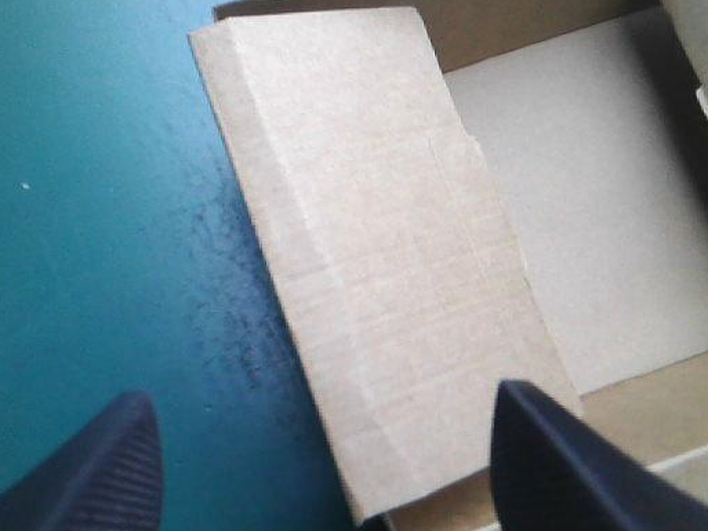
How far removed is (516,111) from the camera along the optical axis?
1.141ft

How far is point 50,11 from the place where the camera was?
0.34 metres

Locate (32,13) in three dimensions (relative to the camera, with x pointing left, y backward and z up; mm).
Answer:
(162, -338, 128)

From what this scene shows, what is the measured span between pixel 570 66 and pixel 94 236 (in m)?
0.25

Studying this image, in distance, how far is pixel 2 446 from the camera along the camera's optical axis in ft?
0.98

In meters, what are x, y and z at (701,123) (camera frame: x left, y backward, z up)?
(-0.174, -0.354, 0.071)

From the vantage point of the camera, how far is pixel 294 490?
307 millimetres

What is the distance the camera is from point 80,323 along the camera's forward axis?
0.31m

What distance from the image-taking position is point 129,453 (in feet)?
0.33

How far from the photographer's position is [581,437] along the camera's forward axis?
0.10 m

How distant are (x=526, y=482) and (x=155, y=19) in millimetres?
315

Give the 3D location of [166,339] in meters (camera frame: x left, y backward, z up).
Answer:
(0.088, -0.316, -0.035)

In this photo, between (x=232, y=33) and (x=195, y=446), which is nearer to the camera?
(x=232, y=33)

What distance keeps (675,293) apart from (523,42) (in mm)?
143

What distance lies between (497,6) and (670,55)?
4.80 inches

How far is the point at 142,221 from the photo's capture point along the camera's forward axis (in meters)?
0.33

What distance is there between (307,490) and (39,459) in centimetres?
12.0

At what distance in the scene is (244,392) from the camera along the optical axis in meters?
0.31

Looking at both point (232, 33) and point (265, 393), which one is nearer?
point (232, 33)

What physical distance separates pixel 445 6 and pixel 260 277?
145mm

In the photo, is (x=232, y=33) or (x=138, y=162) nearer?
(x=232, y=33)
